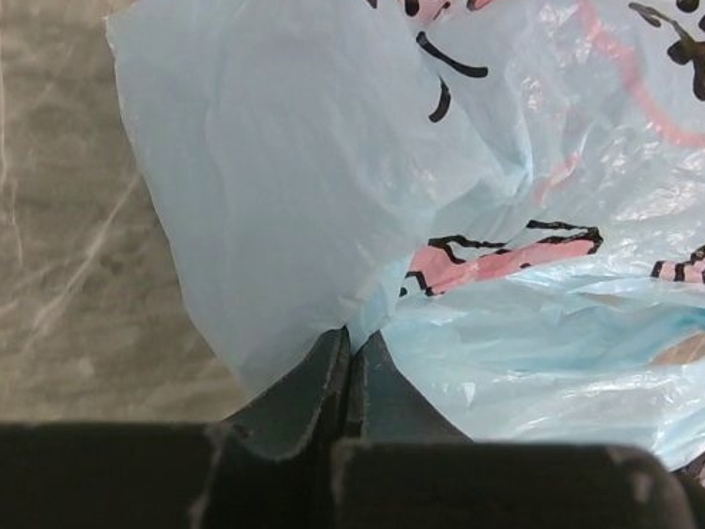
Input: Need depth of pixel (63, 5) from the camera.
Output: 16 cm
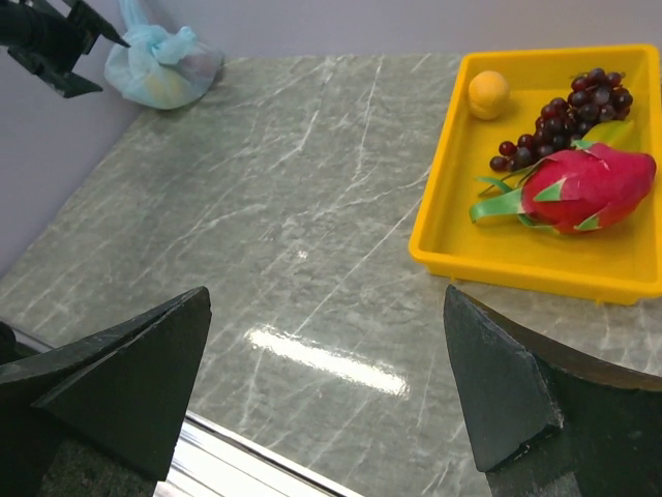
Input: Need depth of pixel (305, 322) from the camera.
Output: 52 cm
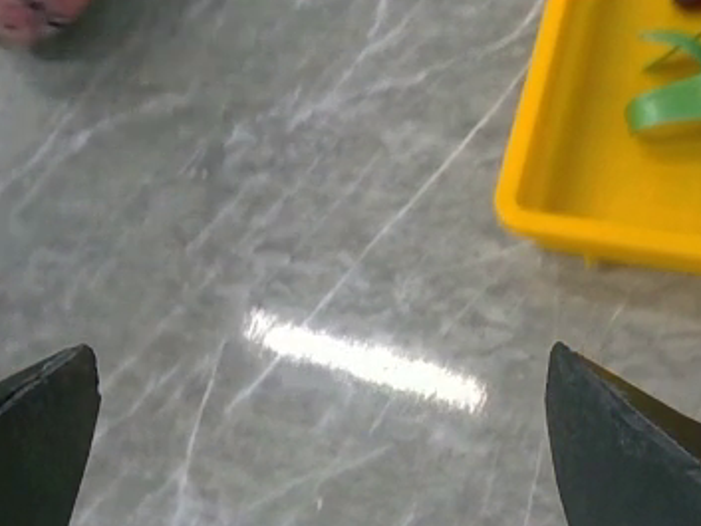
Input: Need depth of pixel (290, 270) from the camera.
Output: 50 cm
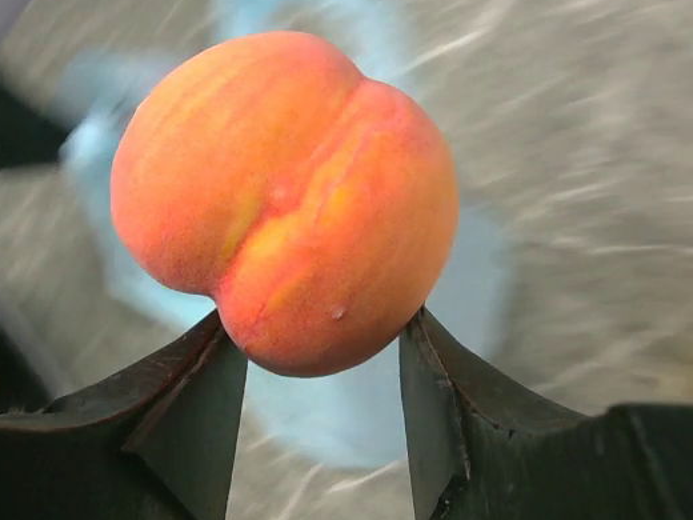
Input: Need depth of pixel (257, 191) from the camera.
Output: 10 cm
